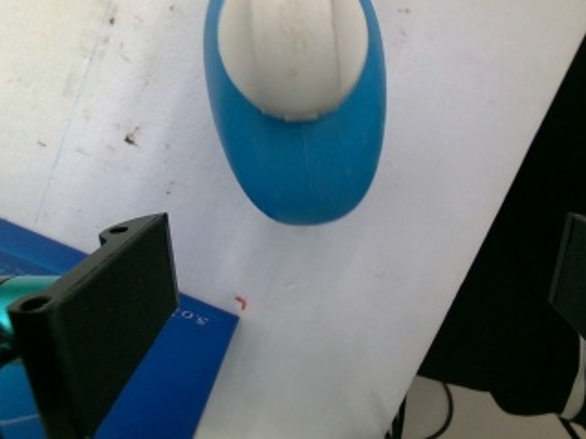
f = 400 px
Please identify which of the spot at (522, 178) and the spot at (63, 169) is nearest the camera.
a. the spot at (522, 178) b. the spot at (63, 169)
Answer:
b
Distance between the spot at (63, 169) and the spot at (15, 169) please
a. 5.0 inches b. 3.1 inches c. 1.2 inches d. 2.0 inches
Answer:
c
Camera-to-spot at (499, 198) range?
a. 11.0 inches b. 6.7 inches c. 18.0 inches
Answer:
a
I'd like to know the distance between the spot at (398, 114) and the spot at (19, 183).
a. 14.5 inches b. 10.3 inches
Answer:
b
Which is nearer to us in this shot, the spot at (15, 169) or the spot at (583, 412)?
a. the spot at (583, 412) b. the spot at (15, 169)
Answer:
b
